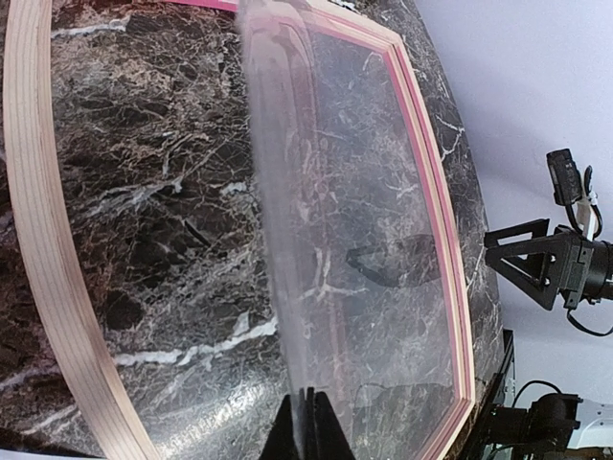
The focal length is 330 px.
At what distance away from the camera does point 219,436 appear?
0.137 metres

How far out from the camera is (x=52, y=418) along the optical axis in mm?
89

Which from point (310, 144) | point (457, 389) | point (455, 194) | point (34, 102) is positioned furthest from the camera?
point (455, 194)

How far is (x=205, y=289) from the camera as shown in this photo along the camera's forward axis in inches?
5.74

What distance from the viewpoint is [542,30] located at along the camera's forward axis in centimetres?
35.7

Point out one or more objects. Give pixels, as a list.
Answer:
- clear pane [288, 241]

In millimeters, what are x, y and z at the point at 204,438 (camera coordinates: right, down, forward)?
(-45, 99, 132)

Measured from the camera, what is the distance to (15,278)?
9.0 cm

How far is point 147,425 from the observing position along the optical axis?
4.55 inches

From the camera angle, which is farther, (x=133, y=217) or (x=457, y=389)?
(x=457, y=389)

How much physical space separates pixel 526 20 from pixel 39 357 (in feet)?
2.206

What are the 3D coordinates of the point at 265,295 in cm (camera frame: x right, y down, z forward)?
(-1.7, 3.3, 16.8)

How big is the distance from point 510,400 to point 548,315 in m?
0.188

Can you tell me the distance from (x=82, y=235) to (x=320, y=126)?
0.520ft

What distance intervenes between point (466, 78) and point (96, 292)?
59.5 centimetres

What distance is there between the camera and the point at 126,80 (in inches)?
5.04

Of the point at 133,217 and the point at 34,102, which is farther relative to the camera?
the point at 133,217

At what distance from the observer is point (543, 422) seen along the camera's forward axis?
0.316 m
